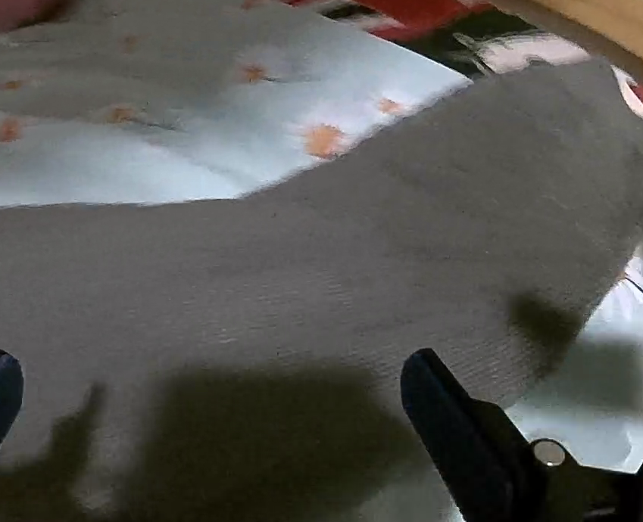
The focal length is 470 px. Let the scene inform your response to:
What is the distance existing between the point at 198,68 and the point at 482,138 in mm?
244

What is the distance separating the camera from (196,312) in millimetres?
182

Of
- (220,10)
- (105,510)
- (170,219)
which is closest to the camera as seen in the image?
(105,510)

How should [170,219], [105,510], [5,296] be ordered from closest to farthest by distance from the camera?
[105,510]
[5,296]
[170,219]

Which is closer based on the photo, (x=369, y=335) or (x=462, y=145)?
(x=369, y=335)

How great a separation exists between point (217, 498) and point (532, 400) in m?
0.132

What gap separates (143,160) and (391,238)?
163 millimetres

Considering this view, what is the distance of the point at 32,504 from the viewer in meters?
0.110

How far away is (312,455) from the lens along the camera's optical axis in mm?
146

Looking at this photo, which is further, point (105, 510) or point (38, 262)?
point (38, 262)

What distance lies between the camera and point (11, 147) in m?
0.256

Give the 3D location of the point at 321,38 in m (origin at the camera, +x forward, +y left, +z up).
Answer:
(0.338, -0.006, 0.173)

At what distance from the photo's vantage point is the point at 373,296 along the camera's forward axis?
0.666ft

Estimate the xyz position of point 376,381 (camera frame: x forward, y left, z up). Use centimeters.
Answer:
(17.2, -2.2, -4.5)

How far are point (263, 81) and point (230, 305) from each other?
21.6 centimetres

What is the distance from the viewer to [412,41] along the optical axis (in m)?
0.344

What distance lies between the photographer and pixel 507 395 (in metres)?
0.175

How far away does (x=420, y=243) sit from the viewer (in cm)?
22.7

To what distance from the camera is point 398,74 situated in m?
0.308

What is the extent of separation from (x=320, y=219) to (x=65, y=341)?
13.7 cm

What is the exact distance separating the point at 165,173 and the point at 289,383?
0.547 feet

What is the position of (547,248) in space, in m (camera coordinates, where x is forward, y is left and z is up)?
(0.219, -0.117, 0.004)

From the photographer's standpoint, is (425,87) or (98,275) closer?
(98,275)
